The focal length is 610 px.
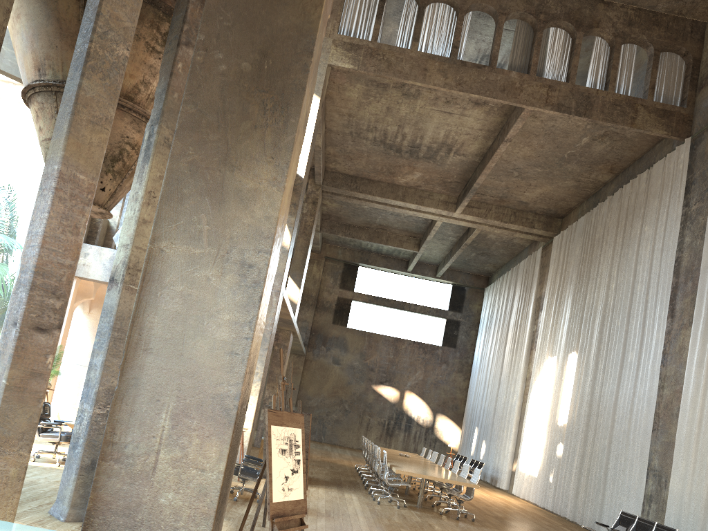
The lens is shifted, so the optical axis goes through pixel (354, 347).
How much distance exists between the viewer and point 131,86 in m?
7.60

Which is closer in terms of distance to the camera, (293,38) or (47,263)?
(47,263)

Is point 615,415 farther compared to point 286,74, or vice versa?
point 615,415

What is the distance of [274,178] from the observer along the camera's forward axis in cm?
557

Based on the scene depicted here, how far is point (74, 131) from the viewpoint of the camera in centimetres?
477

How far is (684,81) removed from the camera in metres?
13.5

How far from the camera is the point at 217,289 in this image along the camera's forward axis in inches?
214

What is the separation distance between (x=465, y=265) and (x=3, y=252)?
122 ft

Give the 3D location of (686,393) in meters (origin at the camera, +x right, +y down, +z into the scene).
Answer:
(6.10, 0.85, 11.16)

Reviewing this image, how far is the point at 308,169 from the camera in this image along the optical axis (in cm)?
1317

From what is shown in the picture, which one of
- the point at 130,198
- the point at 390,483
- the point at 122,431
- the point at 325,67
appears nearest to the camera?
the point at 122,431

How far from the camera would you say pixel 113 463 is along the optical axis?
5.25 m

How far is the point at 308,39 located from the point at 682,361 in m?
9.65

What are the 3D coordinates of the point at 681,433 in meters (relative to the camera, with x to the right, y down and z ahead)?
(5.96, 1.57, 11.07)

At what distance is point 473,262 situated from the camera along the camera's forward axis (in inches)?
1086

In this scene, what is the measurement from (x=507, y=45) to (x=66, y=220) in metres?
17.7

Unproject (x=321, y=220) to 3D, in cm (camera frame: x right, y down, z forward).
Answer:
(-136, -526, 2522)

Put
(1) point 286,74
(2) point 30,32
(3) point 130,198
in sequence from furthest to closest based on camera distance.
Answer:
(2) point 30,32 > (3) point 130,198 > (1) point 286,74

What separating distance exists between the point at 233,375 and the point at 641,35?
13.0 metres

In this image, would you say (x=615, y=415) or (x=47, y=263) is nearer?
(x=47, y=263)

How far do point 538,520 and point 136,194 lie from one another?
11697mm

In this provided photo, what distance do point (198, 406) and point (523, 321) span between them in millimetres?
18202

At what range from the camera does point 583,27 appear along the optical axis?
43.6 feet
